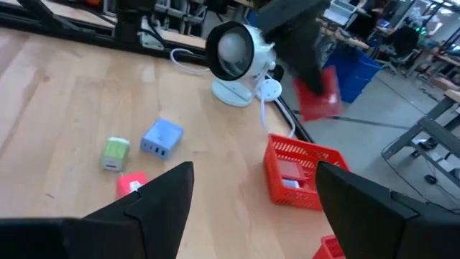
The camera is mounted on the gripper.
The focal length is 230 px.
Estimate the blue block at pixel column 162, row 137's real width, not how big it looks in the image.
In reality, the blue block at pixel column 162, row 137 is 4.5 cm wide.
What's the camera's distance to the red charger at pixel column 130, row 182?
Looking through the camera, the red charger at pixel column 130, row 182 is about 26.3 cm away.
From the camera, how far is the blue block at pixel column 162, row 137?
The photo places the blue block at pixel column 162, row 137 at a depth of 34.0 cm.
